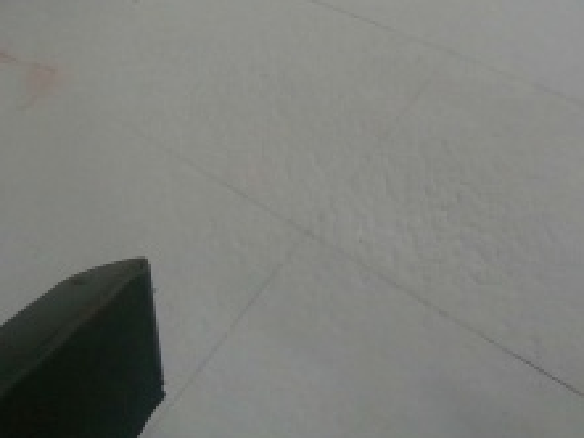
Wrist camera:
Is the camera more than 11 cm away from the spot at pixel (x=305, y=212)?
Yep
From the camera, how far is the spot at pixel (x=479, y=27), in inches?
Depth: 8.8 in.
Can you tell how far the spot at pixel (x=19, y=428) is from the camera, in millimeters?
About 65 mm from the camera.
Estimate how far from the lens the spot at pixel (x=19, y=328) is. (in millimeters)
Approximately 77 mm.
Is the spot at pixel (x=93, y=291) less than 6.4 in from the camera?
Yep
